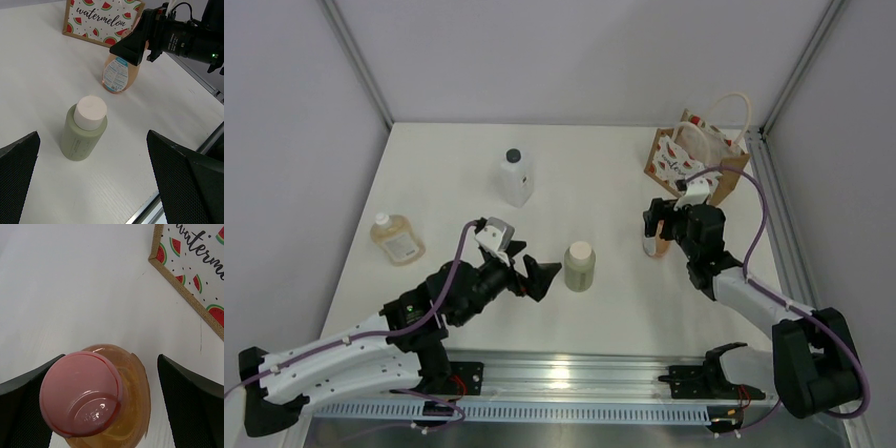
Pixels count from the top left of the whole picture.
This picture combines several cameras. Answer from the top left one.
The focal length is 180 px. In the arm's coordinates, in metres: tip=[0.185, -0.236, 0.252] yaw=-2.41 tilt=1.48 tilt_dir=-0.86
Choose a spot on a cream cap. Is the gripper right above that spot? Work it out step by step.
Cream cap: pixel (90, 111)
Going straight down, the gripper lands at: (65, 190)
Gap right in the image ≈ 0.013 m
Gap up in the image ≈ 0.074 m
Image right, in the arm's axes = (cos(yaw), sin(yaw)) = (cos(-2.41), sin(-2.41)) = (-0.744, -0.668)
Image up, in the arm's axes = (-sin(yaw), cos(yaw)) = (0.668, -0.744)
Move = gap right × image right + gap up × image up = 0.013 × (-0.744, -0.668) + 0.074 × (0.668, -0.744) = (0.040, -0.064) m
Target = tip + move = (0.185, -0.236) + (0.040, -0.064) = (0.225, -0.300) m
Distance to move = √(0.040² + (-0.064)²) = 0.075 m
Lined up (within 0.02 m)? 0.075 ≥ 0.02, so no
